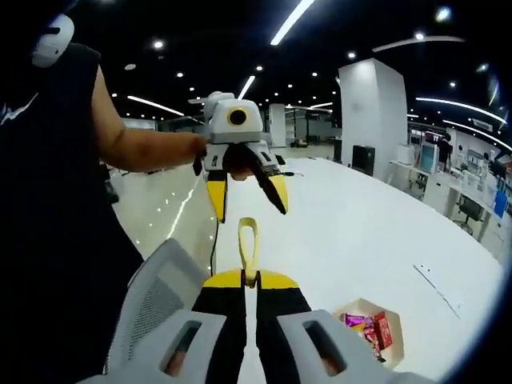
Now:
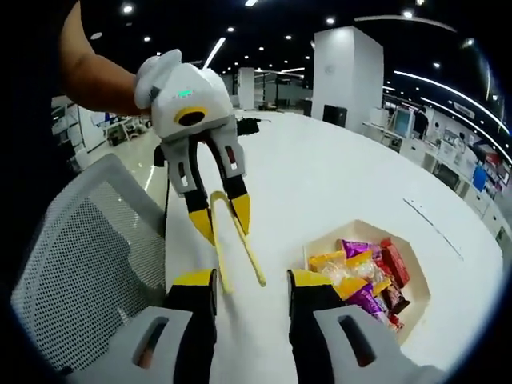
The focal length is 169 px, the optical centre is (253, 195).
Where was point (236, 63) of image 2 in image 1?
[267, 100]
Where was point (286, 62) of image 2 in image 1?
[314, 97]
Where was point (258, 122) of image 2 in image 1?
[291, 176]
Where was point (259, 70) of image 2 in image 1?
[289, 106]
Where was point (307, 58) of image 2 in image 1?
[334, 93]
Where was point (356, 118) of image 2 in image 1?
[384, 157]
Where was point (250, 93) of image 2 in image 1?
[282, 130]
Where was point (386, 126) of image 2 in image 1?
[413, 164]
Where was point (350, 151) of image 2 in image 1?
[374, 211]
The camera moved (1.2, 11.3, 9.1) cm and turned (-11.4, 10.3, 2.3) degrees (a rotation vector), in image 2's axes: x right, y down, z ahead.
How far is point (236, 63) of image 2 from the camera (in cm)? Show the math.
In image 1: (267, 100)
Lens distortion: too large to triangulate
Depth by eye ≈ 473.0 cm
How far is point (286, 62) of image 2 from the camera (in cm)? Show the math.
In image 1: (314, 97)
Lens distortion: too large to triangulate
Depth by eye ≈ 434.9 cm
